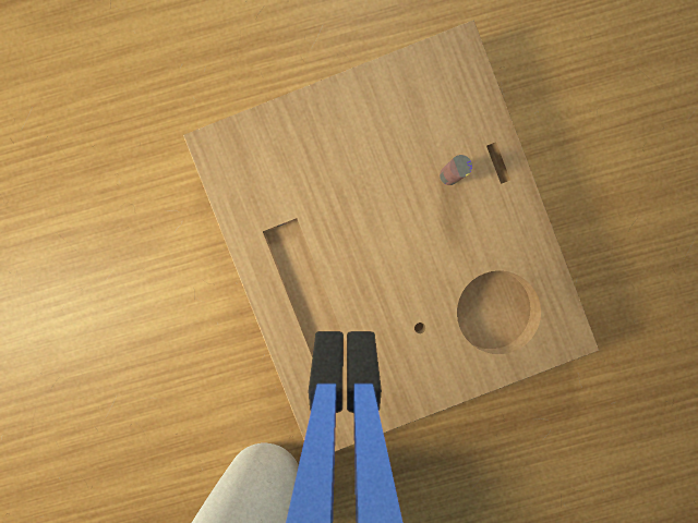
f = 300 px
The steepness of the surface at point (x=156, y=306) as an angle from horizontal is 0°.
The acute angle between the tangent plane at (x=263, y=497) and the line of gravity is 2°.
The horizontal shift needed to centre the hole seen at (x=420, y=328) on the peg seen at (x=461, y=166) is 3 inches.
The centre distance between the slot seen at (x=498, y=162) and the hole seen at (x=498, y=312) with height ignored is 3 inches.
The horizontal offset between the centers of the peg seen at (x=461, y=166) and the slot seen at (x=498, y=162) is 1 inch.
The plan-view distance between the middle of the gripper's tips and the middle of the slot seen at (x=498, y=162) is 4 inches.
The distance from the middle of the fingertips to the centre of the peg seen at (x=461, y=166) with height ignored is 3 inches.
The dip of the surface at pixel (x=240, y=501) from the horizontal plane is 89°.
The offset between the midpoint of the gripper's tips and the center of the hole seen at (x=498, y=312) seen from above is 3 inches.
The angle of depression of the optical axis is 89°.
